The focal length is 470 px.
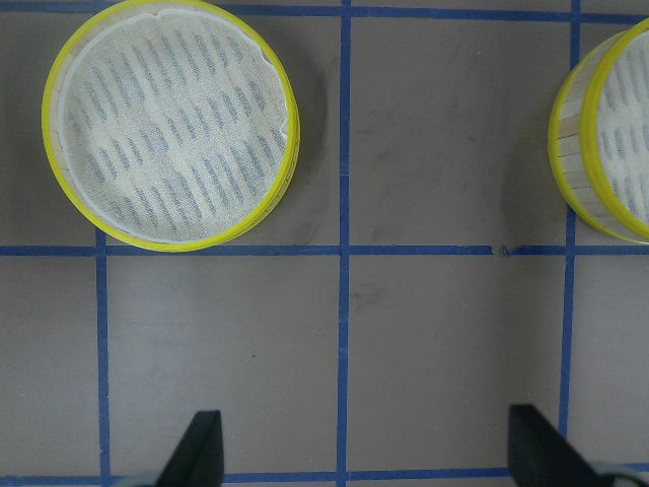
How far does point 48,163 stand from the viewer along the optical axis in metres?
0.461

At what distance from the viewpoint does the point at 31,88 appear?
1.494 ft

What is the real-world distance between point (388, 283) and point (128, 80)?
317 millimetres

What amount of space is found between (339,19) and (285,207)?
194mm

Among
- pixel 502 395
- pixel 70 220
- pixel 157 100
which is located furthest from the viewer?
pixel 502 395

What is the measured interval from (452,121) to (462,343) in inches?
9.11

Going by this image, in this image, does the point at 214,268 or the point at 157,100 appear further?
the point at 214,268

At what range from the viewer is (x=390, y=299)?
487 mm

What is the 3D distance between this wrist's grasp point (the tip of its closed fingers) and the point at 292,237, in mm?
328

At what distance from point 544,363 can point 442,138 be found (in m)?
0.263

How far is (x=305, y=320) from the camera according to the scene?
48.4 centimetres

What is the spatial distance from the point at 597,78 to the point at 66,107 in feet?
1.567

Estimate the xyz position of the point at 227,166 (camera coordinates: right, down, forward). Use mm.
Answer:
(-97, -69, 442)

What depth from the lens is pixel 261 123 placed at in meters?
0.424

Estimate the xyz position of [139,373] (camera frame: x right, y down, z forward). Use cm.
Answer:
(-19.6, 13.6, 47.9)

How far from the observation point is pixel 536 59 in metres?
0.481

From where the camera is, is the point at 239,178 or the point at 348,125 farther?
the point at 348,125

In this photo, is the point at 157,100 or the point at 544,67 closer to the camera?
the point at 157,100

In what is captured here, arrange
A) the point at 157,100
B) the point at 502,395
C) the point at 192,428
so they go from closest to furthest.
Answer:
1. the point at 192,428
2. the point at 157,100
3. the point at 502,395

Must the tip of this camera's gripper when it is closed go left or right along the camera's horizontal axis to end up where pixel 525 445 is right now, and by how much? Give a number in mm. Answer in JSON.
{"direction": "right", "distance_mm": 44}

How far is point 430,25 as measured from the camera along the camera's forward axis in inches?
18.57

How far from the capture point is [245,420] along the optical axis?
487 mm

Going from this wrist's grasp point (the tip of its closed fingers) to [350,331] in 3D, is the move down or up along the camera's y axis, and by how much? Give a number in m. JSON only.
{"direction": "down", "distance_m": 0.034}

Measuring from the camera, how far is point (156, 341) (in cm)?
47.8

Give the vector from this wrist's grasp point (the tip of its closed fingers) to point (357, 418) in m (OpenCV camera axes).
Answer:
(0.017, 0.127, 0.333)

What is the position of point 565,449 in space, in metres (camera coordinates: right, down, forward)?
(0.058, 0.052, 0.116)

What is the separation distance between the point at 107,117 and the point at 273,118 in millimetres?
154
